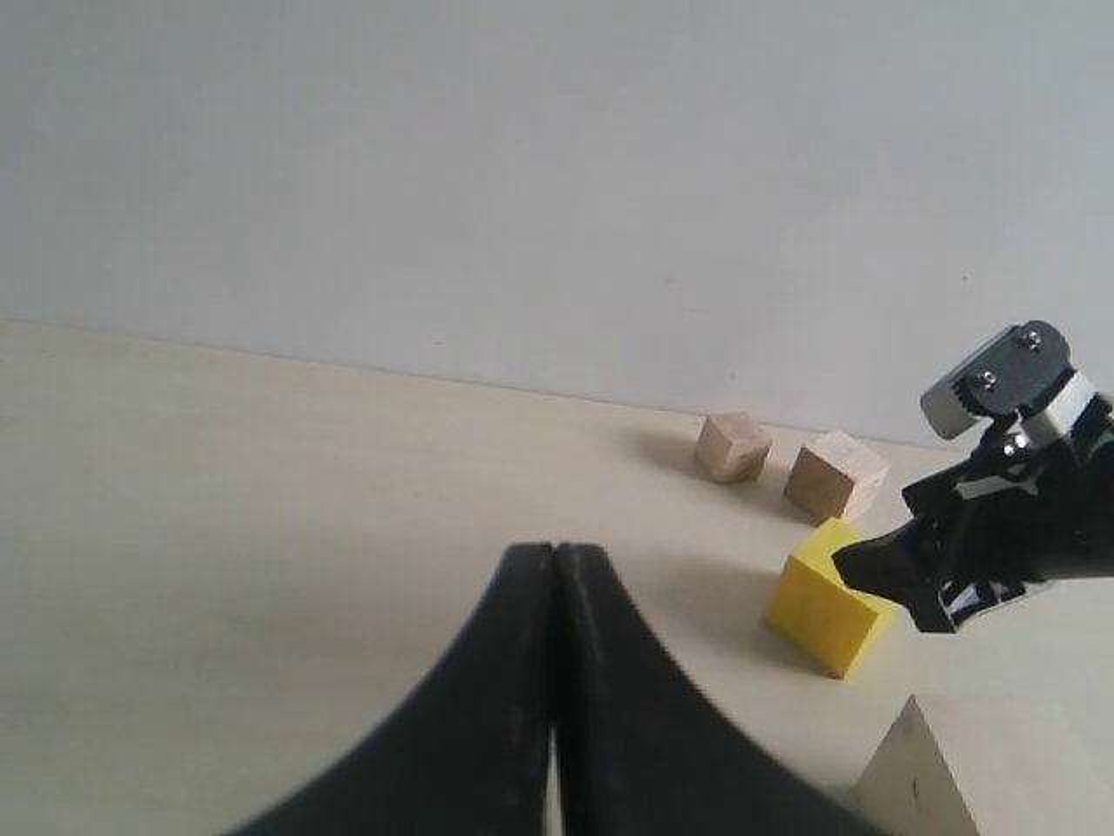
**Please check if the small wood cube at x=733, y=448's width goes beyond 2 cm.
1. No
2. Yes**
2. Yes

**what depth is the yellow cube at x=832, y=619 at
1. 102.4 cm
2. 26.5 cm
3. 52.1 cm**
3. 52.1 cm

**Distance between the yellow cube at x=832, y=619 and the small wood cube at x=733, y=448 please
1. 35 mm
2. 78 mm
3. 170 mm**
3. 170 mm

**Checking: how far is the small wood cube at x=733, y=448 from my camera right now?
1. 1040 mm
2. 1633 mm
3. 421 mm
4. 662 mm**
4. 662 mm

